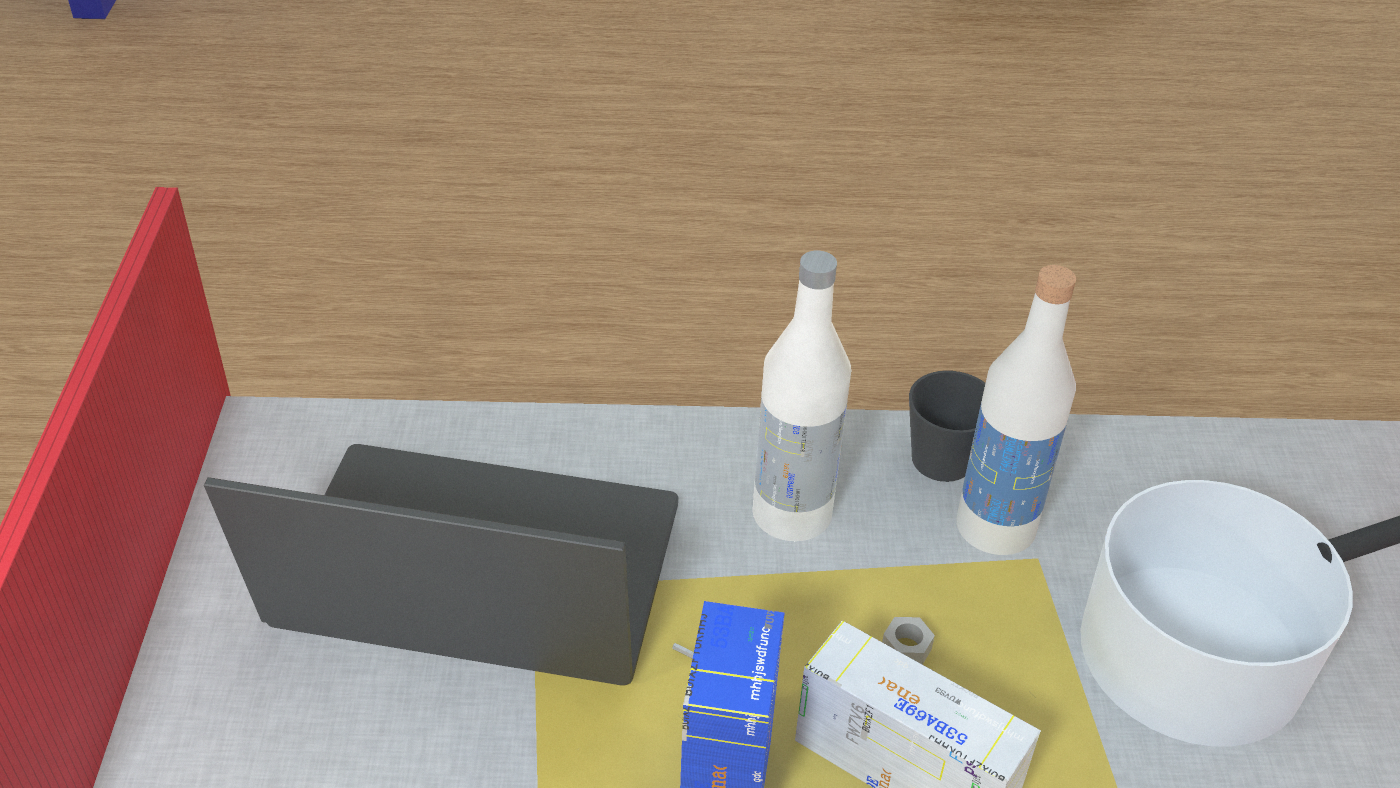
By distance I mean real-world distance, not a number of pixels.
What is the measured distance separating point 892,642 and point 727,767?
0.246 metres

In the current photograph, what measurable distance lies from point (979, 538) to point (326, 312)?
1503 mm

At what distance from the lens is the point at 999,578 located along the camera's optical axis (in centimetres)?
136.7

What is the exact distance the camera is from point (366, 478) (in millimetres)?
1419

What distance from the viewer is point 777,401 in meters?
1.284

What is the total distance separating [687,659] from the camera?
1290mm

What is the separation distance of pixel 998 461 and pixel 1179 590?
216 mm

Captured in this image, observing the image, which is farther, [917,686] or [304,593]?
[304,593]

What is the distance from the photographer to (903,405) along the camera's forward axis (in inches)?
95.58

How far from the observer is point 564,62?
317.7 centimetres

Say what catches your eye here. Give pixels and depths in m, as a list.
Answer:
- laptop (457, 560): 1.157 m
- pot (1219, 603): 1.348 m

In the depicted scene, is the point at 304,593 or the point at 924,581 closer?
the point at 304,593

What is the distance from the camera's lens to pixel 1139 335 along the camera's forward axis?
2574 mm

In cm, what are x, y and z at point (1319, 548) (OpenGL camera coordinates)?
(52.7, -13.1, -126.6)

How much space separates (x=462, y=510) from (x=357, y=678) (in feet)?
0.644

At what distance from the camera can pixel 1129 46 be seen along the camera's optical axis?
329.6 cm

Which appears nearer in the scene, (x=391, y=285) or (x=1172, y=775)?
(x=1172, y=775)

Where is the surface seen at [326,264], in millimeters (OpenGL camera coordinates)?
(-665, 231, -2651)
